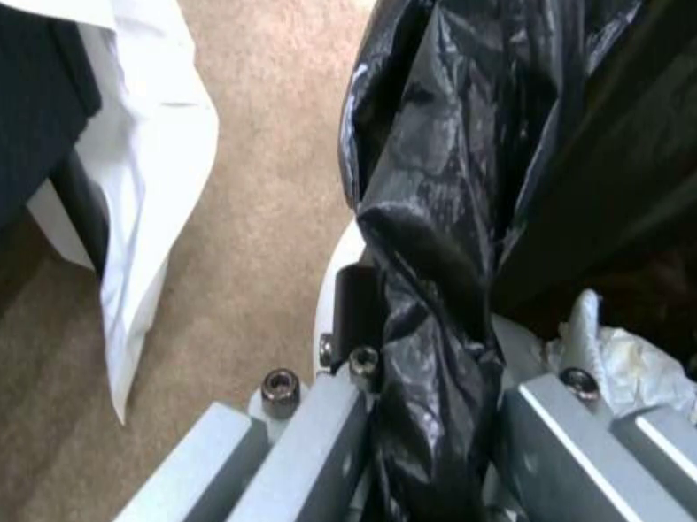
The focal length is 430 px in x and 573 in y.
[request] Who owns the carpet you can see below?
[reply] I can't tell from a photo.
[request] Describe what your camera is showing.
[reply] Metal gripper fingers with bolts reach in from the bottom, with shiny, crinkled black plastic bunched up between them. Tan carpet lies below, and a white sheet-like edge hangs beside something dark on the left. On the right, a crumpled whitish item sits in a dark, shadowy area.
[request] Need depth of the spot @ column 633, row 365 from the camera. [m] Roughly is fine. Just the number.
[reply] 0.20
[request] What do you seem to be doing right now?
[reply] Handling a black plastic bag, possibly trash.
